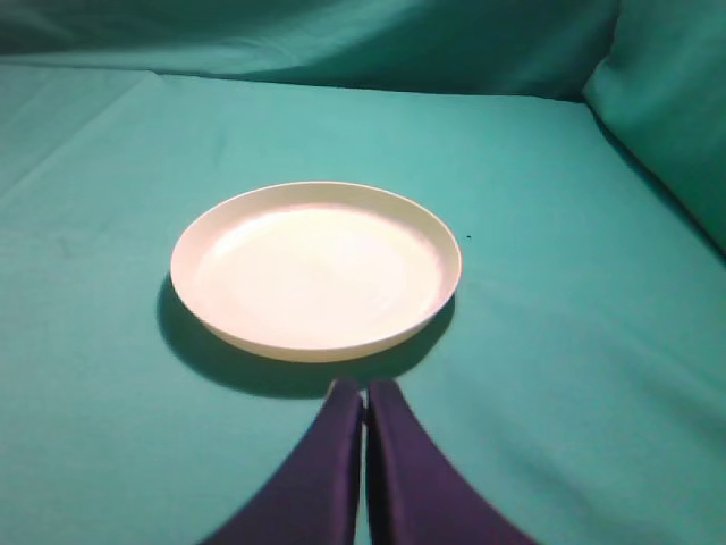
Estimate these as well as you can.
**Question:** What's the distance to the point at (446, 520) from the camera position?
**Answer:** Approximately 6.8 centimetres

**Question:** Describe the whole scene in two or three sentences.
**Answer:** A single round, pale plate with a raised rim rests on a green surface, casting a shadow beneath it. Green material also rises at the back and on the right side. Two dark, tapered gripper fingers point into view from the bottom.

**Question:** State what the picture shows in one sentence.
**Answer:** A shallow, pale cream plate sits on a green cloth-like surface, with dark gripper fingers reaching in from the bottom edge.

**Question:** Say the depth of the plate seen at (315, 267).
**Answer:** Approximately 37.3 centimetres

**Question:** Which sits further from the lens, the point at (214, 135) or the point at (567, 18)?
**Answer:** The point at (567, 18)

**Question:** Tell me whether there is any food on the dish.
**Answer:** No, it's empty.

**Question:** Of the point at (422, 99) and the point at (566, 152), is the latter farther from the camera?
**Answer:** No

